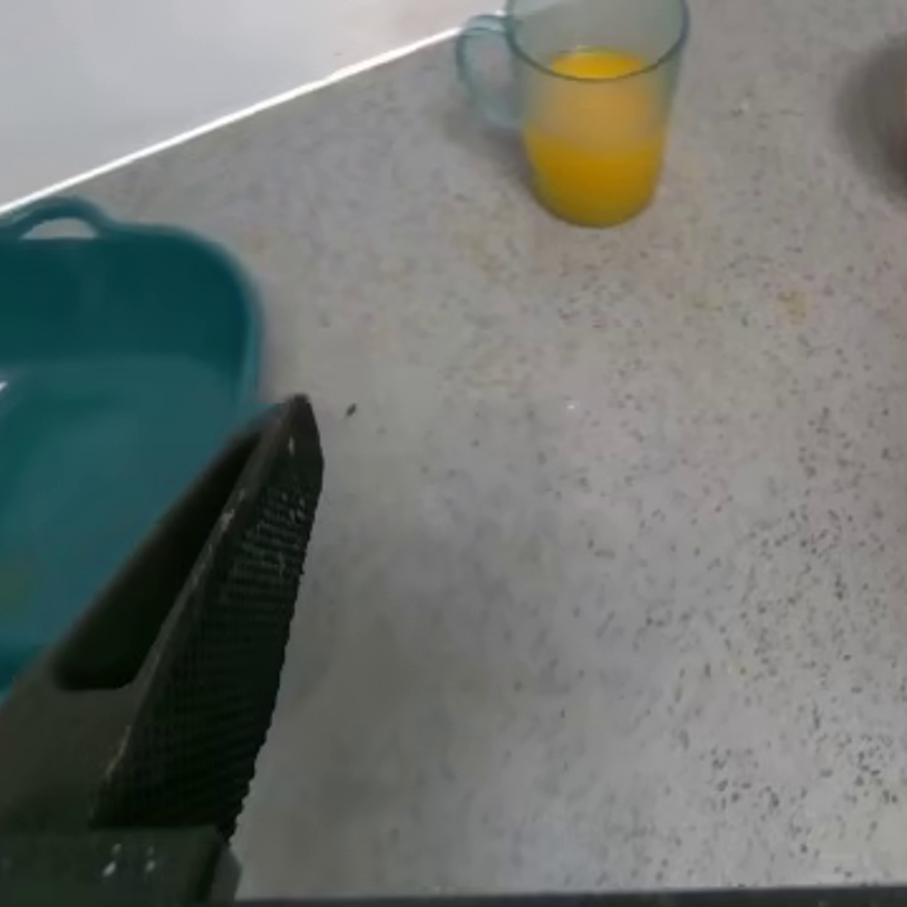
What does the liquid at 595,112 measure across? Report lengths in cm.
6.9 cm
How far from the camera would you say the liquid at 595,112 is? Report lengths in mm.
372 mm
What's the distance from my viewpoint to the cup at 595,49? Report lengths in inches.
16.0 in
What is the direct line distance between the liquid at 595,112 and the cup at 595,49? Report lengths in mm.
57 mm
